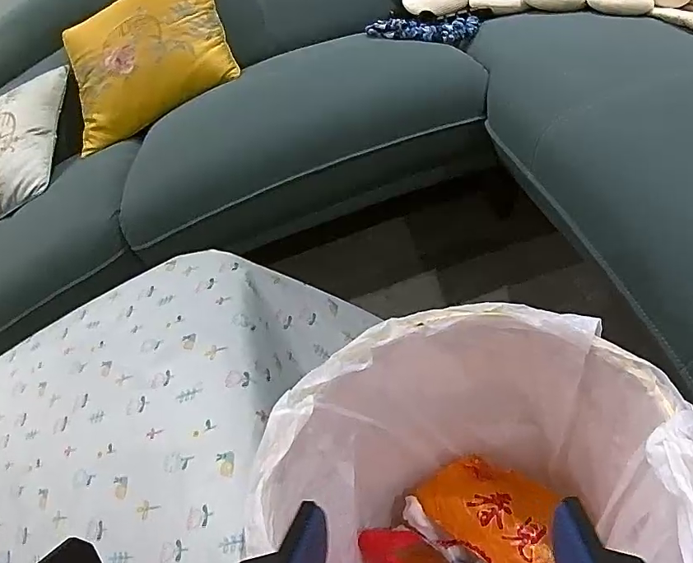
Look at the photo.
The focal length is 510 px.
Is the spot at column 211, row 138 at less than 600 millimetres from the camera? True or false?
False
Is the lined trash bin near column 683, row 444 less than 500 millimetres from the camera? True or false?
True
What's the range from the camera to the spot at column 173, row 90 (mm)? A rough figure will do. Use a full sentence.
The camera is 1090 millimetres from the spot at column 173, row 90.
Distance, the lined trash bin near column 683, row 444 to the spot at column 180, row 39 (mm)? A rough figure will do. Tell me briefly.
Looks like 1225 millimetres.
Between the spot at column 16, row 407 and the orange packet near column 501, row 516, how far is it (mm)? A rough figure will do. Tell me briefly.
Best guess: 493 millimetres.
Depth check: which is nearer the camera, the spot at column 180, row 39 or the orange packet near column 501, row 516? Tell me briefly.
The orange packet near column 501, row 516 is nearer.
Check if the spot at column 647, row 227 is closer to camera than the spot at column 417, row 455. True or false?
False
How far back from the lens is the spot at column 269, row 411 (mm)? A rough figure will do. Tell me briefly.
Roughly 362 millimetres.
